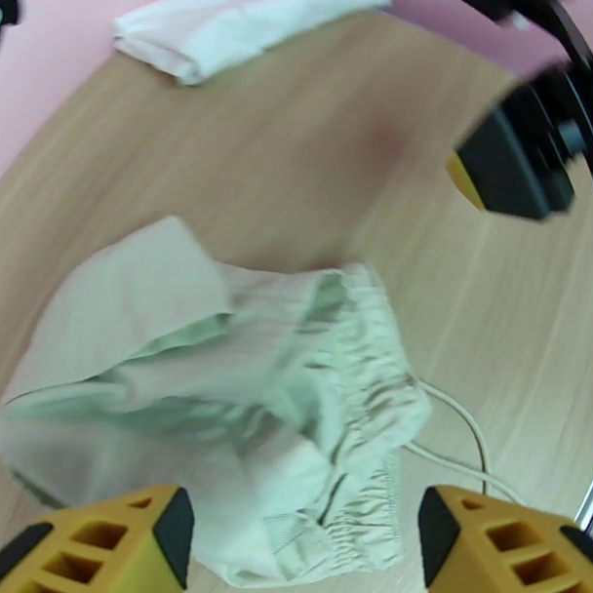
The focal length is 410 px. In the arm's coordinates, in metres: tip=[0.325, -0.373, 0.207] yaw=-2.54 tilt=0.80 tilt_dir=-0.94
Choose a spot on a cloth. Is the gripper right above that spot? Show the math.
Cloth: at (192, 338)
Spot straight below the gripper: (311, 460)
Gap right in the picture ≈ -0.060 m
Gap up in the picture ≈ 0.066 m
Picture right, in the arm's axes = (cos(yaw), sin(yaw)) = (cos(-2.54), sin(-2.54)) = (-0.824, -0.566)
Picture up, in the arm's axes = (-sin(yaw), cos(yaw)) = (0.566, -0.824)
Move = gap right × picture right + gap up × picture up = -0.060 × (-0.824, -0.566) + 0.066 × (0.566, -0.824) = (0.087, -0.020) m
Target = tip + move = (0.325, -0.373) + (0.087, -0.020) = (0.412, -0.393) m
Distance to move = √(0.087² + (-0.020)²) = 0.089 m
Lined up (within 0.02 m)? 0.089 ≥ 0.02, so no
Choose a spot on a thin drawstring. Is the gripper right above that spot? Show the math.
Thin drawstring: at (483, 474)
Spot straight below the gripper: (311, 460)
Gap right in the picture ≈ 0.130 m
Gap up in the picture ≈ -0.020 m
Picture right, in the arm's axes = (cos(yaw), sin(yaw)) = (cos(-2.54), sin(-2.54)) = (-0.824, -0.566)
Picture up, in the arm's axes = (-sin(yaw), cos(yaw)) = (0.566, -0.824)
Move = gap right × picture right + gap up × picture up = 0.130 × (-0.824, -0.566) + (-0.020) × (0.566, -0.824) = (-0.118, -0.057) m
Target = tip + move = (0.325, -0.373) + (-0.118, -0.057) = (0.207, -0.430) m
Distance to move = √((-0.118)² + (-0.057)²) = 0.131 m
Lined up (within 0.02 m)? 0.131 ≥ 0.02, so no
